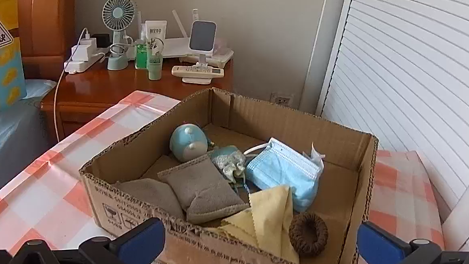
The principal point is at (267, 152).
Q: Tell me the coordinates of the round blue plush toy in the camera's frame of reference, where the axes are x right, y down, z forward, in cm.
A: (-8.7, -1.2, 34.8)
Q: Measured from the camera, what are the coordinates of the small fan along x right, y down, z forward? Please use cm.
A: (-39.2, -39.1, 68.9)
